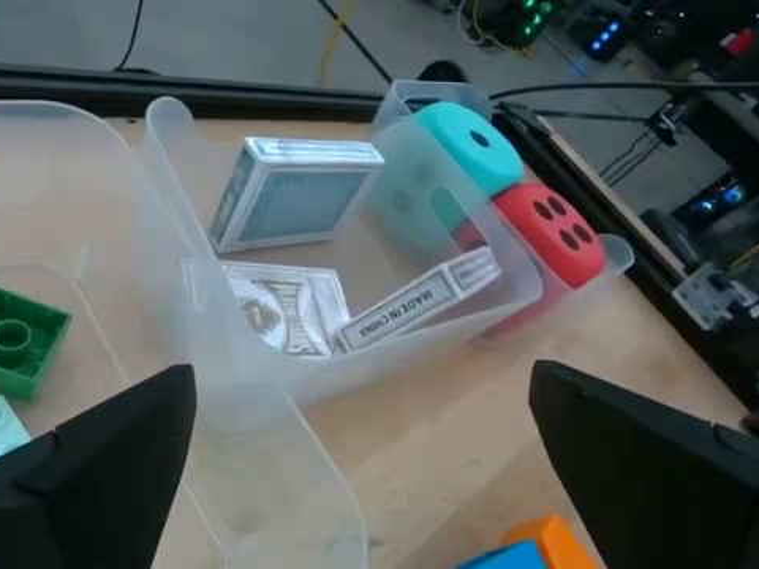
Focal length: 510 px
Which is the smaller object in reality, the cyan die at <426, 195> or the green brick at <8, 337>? green brick
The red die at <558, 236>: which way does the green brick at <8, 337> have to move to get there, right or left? right
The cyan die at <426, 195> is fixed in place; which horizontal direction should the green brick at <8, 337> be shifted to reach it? right
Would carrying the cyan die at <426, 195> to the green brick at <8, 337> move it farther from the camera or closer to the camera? closer
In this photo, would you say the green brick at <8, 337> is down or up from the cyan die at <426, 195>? down
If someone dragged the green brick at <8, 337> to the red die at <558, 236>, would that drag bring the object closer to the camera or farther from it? farther
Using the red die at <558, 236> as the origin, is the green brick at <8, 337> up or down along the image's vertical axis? down
